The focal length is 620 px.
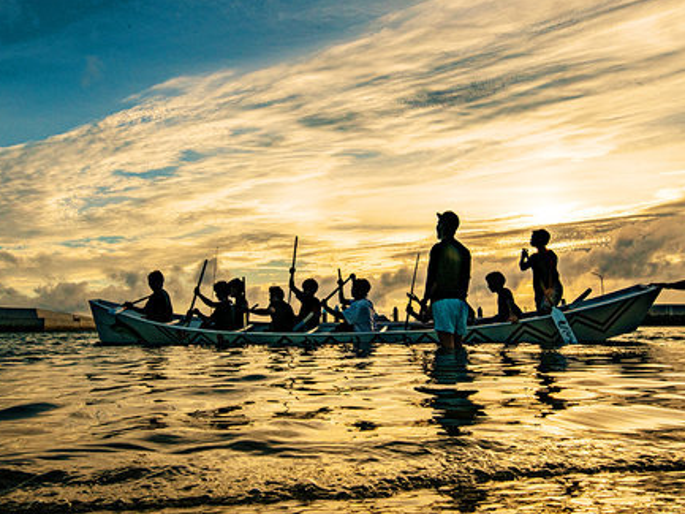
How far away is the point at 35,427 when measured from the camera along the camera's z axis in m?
4.52

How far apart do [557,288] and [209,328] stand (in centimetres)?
1068

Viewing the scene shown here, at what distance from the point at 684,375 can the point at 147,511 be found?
268 inches

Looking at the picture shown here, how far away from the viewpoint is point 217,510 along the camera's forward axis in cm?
234

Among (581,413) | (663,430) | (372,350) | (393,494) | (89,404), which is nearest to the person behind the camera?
(393,494)

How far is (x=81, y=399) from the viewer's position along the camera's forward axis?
6301mm

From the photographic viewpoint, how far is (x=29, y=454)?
345 centimetres

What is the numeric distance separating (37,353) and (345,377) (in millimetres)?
12867

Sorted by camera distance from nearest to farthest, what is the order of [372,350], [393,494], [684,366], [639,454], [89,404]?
[393,494]
[639,454]
[89,404]
[684,366]
[372,350]

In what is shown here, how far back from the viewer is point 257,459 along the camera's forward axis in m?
3.19

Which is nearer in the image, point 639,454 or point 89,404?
point 639,454

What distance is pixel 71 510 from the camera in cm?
239

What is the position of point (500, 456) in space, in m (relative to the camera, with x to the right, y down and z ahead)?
(0.78, 0.98, 3.03)

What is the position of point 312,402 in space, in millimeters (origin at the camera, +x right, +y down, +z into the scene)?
(-269, 1315, 5565)

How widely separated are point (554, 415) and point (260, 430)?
2077 millimetres

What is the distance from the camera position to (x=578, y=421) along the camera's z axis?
4.10 m

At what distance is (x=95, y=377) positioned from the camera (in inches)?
360

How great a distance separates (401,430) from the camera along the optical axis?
3.86 metres

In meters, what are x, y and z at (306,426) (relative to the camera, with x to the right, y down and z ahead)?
(-0.25, 1.16, 4.23)

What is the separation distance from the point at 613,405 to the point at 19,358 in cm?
1443

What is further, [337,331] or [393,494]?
[337,331]

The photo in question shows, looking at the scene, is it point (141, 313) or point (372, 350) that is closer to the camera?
point (372, 350)

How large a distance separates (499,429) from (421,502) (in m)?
1.62
